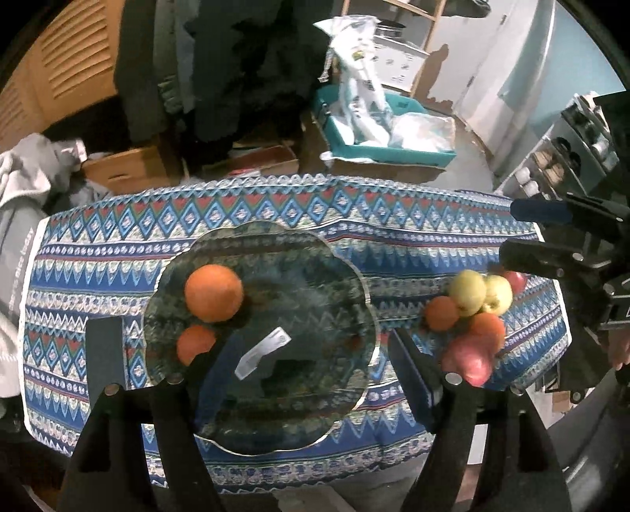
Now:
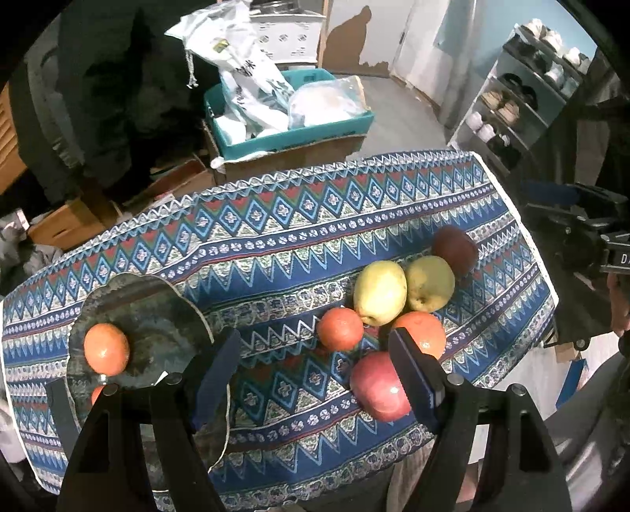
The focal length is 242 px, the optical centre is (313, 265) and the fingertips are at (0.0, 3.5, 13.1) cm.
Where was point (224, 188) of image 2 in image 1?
[355, 179]
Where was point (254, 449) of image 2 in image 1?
[361, 410]
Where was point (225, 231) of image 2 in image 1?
[360, 215]
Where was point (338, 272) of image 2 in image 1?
[434, 272]
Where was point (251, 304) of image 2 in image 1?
[379, 279]
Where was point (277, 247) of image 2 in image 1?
[396, 240]
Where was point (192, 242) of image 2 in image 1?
[329, 216]
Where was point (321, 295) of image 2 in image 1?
[424, 287]
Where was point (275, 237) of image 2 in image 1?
[394, 232]
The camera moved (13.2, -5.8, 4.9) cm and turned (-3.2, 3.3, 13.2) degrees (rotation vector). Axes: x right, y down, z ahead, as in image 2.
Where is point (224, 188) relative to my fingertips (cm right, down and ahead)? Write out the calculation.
Same point in image 1: (355, 179)
Lens distortion: too large to triangulate
Depth by eye ≈ 29.8 cm
Right of the camera ≈ -12.0 cm
Down from the camera ≈ -10.4 cm
From the fingertips = (right, down, depth) − fingertips = (-12.0, -10.4, 29.8) − (0.0, 3.5, 13.1) = (-12.0, -13.9, 16.7) cm
Would closing now pinch that exact spot? no
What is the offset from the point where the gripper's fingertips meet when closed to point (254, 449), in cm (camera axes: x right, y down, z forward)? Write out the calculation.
Same point in image 1: (361, 410)
Lens distortion: too large to triangulate
Depth by eye ≈ 19.3 cm
Right of the camera ≈ -6.1 cm
Down from the camera ≈ 19.1 cm
From the fingertips = (right, down, depth) − fingertips = (-6.1, 19.1, 19.3) − (0.0, 3.5, 13.1) = (-6.1, 15.6, 6.2) cm
Would closing now pinch that exact spot? no
